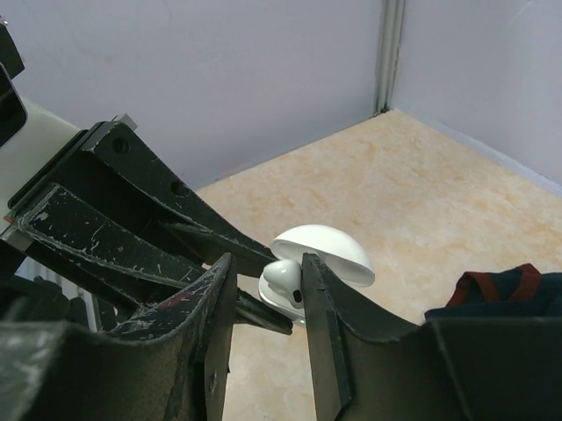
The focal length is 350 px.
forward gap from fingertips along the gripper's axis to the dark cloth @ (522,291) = 10 cm
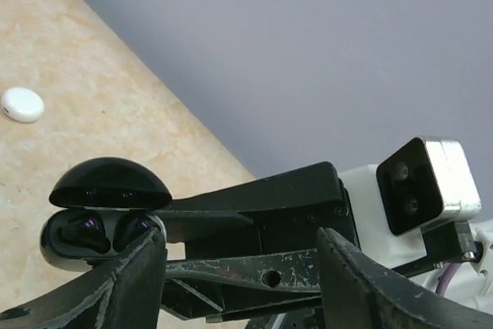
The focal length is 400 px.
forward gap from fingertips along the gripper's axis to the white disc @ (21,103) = 31 cm
